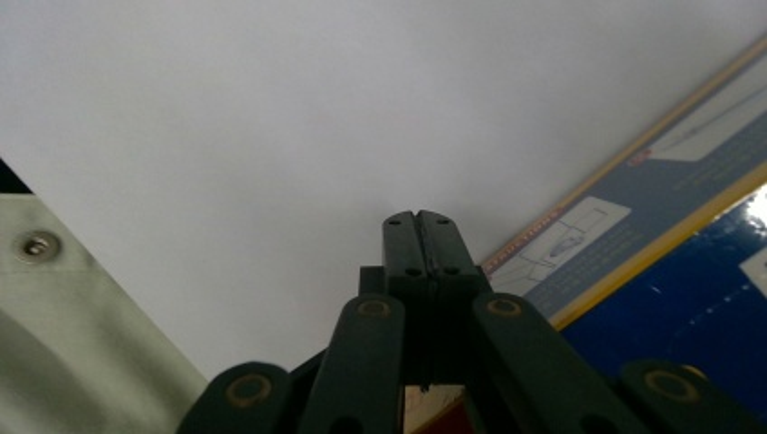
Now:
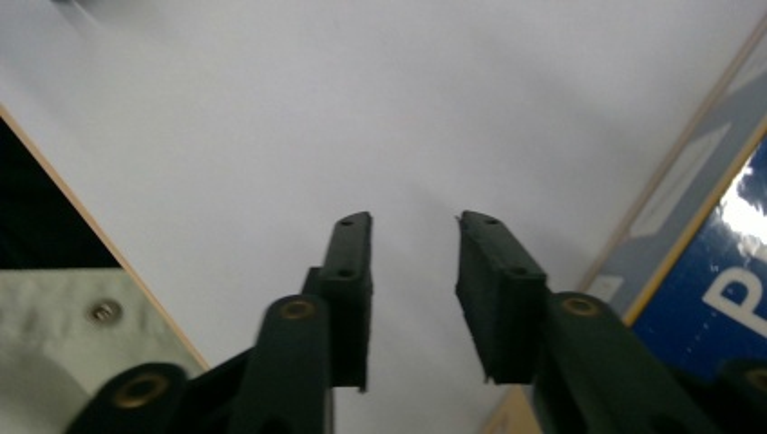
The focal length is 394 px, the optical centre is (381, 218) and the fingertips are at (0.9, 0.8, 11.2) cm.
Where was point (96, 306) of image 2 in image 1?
[28, 240]
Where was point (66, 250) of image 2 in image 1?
out of view
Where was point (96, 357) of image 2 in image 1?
[36, 297]
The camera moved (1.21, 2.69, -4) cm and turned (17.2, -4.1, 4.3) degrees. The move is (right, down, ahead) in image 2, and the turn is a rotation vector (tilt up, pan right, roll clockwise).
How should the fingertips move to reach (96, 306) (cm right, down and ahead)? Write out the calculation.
Match in image 1: (28, 240)
Lens distortion: small
Corrected for the turn = (28, 240) rotated by (-17.2, 4.1, -4.3) degrees = (60, 386)
Parallax in y = 386 - 306 = 80 px
Pixels from centre = 386 - 218 = 168 px
Depth = (focal length · move down - pixels from centre · move ahead) / parallax = (394 · 2.69 - 168 · (-4)) / 80 = (1059.86 - (-672)) / 80 = 1731.86 / 80 = 21.6 cm
Right of the camera ≈ -15.8 cm
Down from the camera ≈ 4.9 cm
Offset = (right, down, depth) - fingertips = (-15.8, 4.9, 21.6) - (0.9, 0.8, 11.2) = (-16.7, 4.1, 10.4) cm
Between the fingers? no
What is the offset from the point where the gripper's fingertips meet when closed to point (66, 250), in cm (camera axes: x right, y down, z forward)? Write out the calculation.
Match in image 1: out of view, so can't triangulate
Estimated depth ≈ 22.3 cm
Right of the camera ≈ -18.1 cm
Down from the camera ≈ 1.9 cm
Offset = (right, down, depth) - fingertips = (-18.1, 1.9, 22.3) - (0.9, 0.8, 11.2) = (-19.0, 1.1, 11.1) cm
Between the fingers? no
